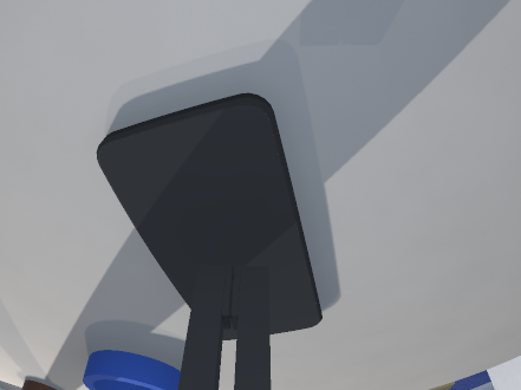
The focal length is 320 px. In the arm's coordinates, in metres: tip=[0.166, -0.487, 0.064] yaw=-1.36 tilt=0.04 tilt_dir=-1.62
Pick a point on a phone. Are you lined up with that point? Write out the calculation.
Phone: pixel (216, 200)
Spot straight below the gripper: (236, 231)
Error right in the image ≈ -0.008 m
Error up in the image ≈ 0.017 m
Image right, in the arm's axes = (cos(yaw), sin(yaw)) = (cos(-1.36), sin(-1.36)) = (0.209, -0.978)
Image up, in the arm's axes = (-sin(yaw), cos(yaw)) = (0.978, 0.209)
Move = error right × image right + error up × image up = -0.008 × (0.209, -0.978) + 0.017 × (0.978, 0.209) = (0.015, 0.011) m
New position = tip + move = (0.166, -0.487) + (0.015, 0.011) = (0.181, -0.476) m
Length of the move = √(0.015² + 0.011²) = 0.019 m
Lined up (within 0.02 m)? 0.019 < 0.02, so yes
